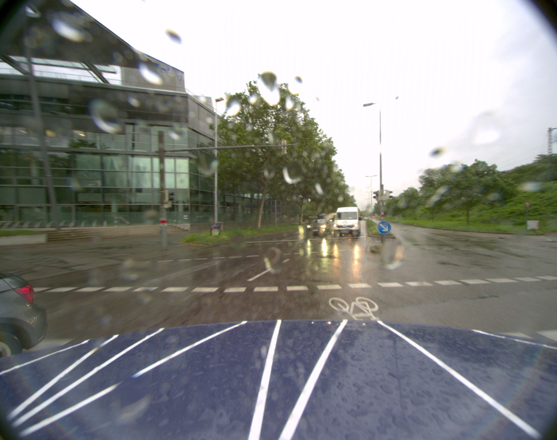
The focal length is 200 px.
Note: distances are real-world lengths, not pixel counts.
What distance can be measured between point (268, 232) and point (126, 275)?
1487cm

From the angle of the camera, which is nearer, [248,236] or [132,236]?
[248,236]

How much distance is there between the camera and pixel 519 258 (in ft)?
25.6

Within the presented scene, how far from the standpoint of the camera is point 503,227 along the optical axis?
1966 centimetres

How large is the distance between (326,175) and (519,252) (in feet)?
83.9

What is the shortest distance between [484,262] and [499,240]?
9.64 metres

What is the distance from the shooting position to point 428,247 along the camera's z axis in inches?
423

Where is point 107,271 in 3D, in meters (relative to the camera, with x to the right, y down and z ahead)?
(-6.12, 1.75, 6.95)

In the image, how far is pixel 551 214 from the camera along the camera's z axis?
847 inches

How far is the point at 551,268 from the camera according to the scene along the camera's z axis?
249 inches

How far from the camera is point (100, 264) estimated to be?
311 inches

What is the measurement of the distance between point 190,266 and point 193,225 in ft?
62.1

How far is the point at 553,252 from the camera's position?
9.01 meters

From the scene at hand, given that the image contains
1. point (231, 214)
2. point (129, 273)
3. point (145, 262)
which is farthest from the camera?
point (231, 214)

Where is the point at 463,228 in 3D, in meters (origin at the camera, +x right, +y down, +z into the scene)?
(21.38, 0.68, 22.72)

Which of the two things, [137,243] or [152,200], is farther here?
[152,200]

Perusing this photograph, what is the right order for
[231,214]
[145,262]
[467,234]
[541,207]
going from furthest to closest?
[231,214] > [541,207] > [467,234] > [145,262]

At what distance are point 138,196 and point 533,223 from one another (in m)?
46.0

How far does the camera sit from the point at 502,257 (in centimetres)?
804

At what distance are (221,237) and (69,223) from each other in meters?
21.2

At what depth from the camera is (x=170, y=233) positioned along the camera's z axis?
21140 mm

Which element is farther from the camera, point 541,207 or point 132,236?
point 541,207

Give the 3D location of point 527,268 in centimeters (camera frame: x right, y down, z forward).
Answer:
(795, 149, 628)
